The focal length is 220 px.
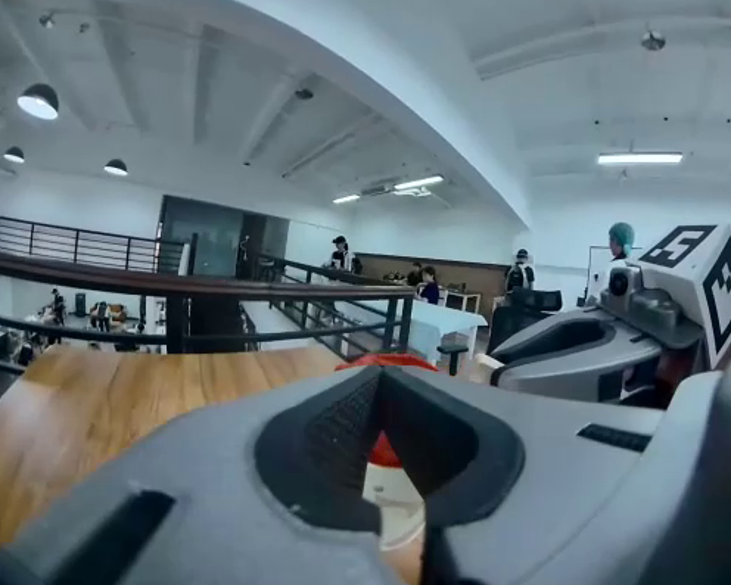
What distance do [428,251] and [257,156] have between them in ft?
17.403

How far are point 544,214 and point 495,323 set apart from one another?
376.2 cm

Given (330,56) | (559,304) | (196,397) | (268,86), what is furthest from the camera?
(268,86)

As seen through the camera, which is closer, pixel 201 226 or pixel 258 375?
pixel 258 375

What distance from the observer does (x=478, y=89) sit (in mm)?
1708

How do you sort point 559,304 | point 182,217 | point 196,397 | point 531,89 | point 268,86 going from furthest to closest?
point 182,217
point 268,86
point 531,89
point 559,304
point 196,397

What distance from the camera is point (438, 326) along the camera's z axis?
1.599 m

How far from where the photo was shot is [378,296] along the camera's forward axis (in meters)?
1.328

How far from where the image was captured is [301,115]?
3.175m

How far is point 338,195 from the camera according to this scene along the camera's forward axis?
6748 millimetres

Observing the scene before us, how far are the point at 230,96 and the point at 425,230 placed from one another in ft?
17.259

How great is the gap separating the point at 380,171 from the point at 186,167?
5069mm

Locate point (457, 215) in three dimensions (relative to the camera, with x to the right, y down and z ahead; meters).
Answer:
(2.267, -1.846, 4.967)

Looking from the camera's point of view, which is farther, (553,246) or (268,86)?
(553,246)

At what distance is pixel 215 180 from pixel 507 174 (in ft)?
21.888

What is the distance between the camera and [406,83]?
106.6cm

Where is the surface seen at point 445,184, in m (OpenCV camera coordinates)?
(1.993, -2.634, 4.875)

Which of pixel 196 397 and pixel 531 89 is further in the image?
pixel 531 89

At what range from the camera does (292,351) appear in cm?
88.3

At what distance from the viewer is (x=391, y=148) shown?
3.758 m

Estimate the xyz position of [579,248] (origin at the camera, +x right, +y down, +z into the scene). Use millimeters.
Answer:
(4011, -678, 3089)

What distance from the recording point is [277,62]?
1.960 m

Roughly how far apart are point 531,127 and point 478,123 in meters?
1.647
